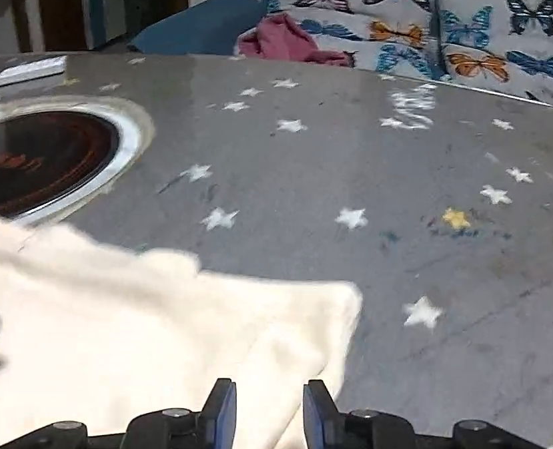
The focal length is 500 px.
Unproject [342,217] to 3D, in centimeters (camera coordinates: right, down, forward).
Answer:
(4.4, -0.5, 33.4)

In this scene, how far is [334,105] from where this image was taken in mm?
511

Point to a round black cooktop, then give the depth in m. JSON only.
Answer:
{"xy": [9, 160], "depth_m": 0.421}

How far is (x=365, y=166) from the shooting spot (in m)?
0.396

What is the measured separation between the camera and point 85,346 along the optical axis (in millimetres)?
224

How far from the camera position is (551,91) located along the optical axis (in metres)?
1.579

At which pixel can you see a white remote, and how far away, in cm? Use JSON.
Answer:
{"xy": [33, 70], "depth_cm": 60.9}

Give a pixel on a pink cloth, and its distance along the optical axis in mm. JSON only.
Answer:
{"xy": [283, 36], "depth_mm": 1553}

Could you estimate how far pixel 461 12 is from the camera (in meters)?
1.616

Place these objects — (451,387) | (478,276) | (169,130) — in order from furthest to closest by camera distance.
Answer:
1. (169,130)
2. (478,276)
3. (451,387)

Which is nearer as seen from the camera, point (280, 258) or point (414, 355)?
point (414, 355)

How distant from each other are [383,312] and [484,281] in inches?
2.89

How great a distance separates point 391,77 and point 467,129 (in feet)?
0.535

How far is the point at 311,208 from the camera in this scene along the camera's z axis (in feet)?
1.128

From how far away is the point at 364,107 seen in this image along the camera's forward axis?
508mm

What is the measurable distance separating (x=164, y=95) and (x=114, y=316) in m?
0.350

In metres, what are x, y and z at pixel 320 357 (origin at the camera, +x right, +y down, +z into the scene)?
(0.019, 0.058, 0.211)

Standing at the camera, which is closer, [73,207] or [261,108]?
[73,207]

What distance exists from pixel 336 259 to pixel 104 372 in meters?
0.150

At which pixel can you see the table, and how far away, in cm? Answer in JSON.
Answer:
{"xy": [469, 276], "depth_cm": 28.6}

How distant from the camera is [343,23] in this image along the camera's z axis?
168.0 cm
